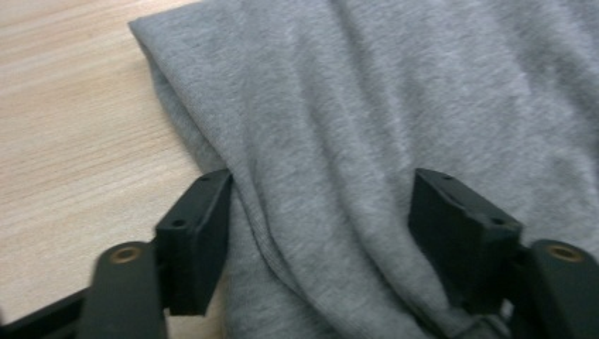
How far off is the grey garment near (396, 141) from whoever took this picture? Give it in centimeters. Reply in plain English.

Around 9.9 cm.

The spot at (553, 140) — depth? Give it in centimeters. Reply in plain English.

Close to 10.1 cm.

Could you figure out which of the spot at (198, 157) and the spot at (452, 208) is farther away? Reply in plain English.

The spot at (198, 157), by depth.

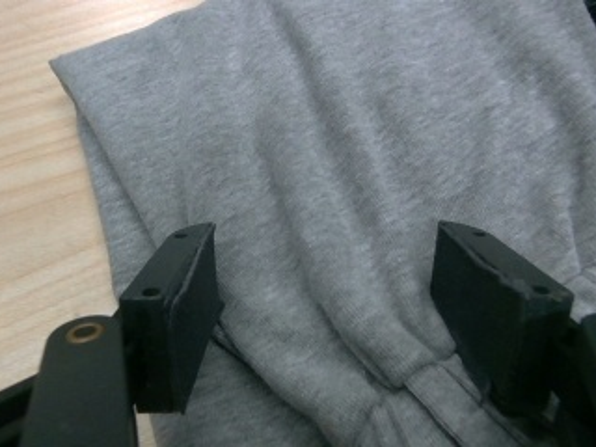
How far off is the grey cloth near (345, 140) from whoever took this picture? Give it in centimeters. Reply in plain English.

Around 11.5 cm.

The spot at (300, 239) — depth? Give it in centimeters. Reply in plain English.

Close to 9.9 cm.

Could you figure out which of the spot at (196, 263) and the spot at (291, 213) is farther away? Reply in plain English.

The spot at (291, 213), by depth.

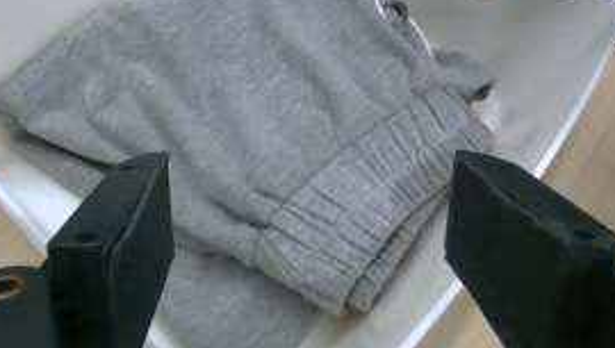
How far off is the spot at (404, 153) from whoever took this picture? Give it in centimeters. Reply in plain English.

Around 24.2 cm.

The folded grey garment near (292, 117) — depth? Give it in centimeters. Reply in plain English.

Close to 24.3 cm.

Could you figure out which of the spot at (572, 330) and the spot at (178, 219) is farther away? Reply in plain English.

The spot at (178, 219), by depth.

